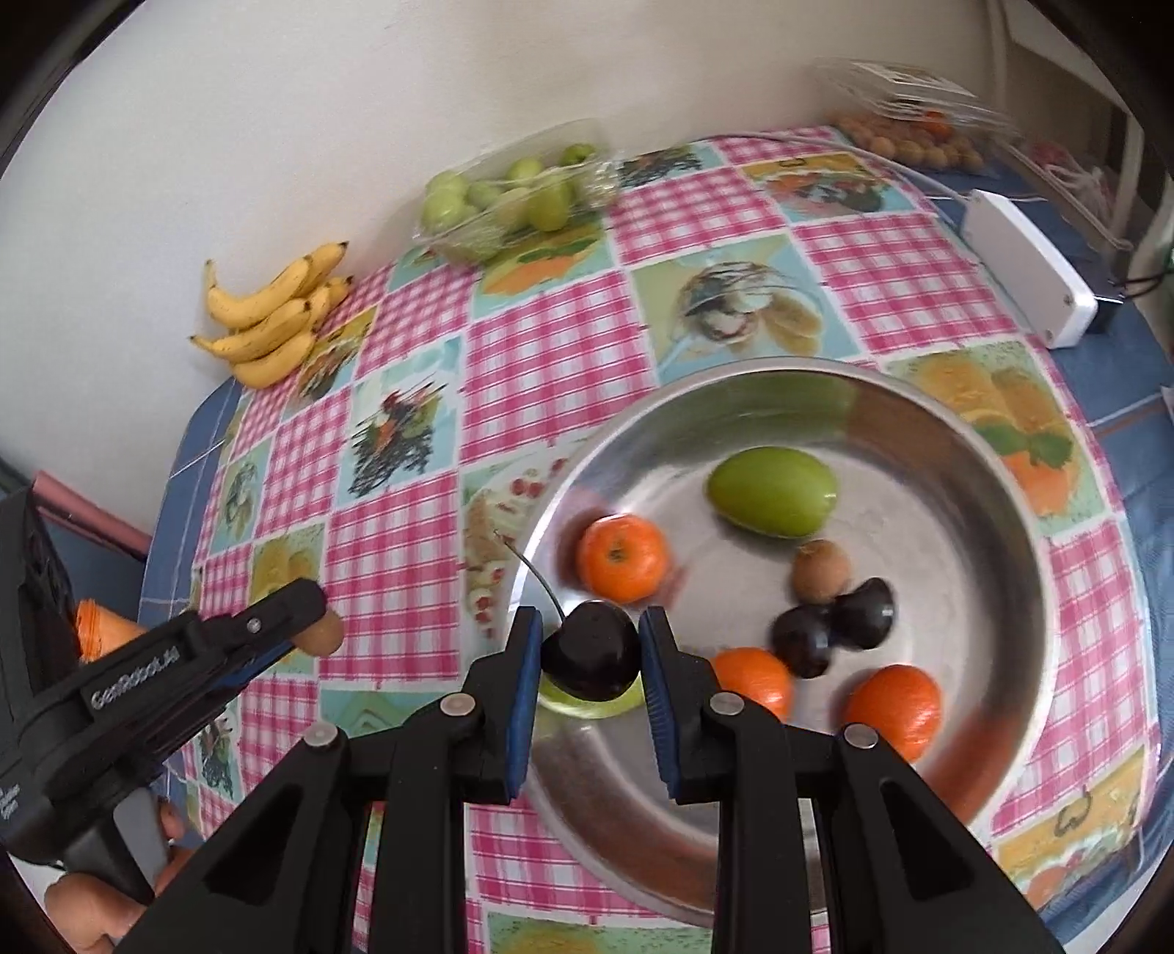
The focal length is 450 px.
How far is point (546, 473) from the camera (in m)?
0.241
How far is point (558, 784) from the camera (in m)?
0.154
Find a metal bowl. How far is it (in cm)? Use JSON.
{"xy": [931, 514], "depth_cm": 15.6}
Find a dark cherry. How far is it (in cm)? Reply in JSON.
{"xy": [593, 654], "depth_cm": 11.3}
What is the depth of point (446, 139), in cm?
33.1
